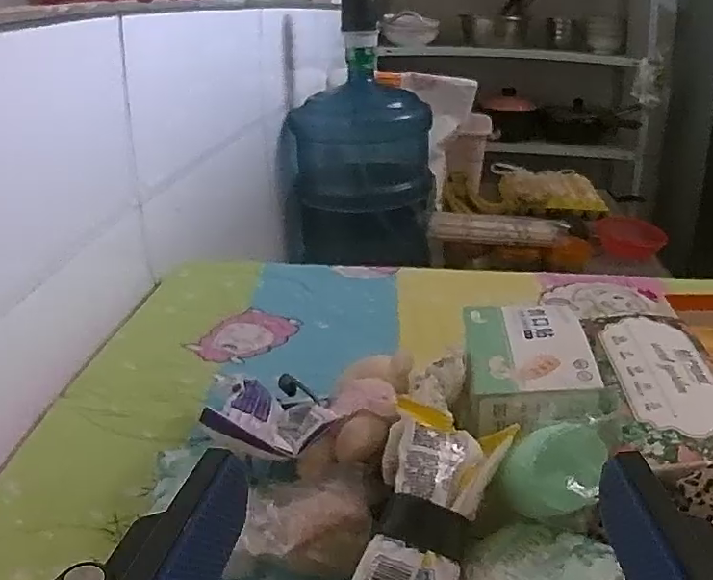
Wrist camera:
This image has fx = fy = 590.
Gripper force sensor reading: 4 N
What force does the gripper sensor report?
4 N
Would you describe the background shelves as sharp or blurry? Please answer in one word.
Blurry
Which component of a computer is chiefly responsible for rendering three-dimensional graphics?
The graphics processing unit (GPU)
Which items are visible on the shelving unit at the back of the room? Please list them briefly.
Bowls, metal containers, and cooking pots
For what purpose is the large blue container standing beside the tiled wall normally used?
Storing and dispensing drinking water
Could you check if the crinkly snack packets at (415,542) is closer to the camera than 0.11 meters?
Nope.
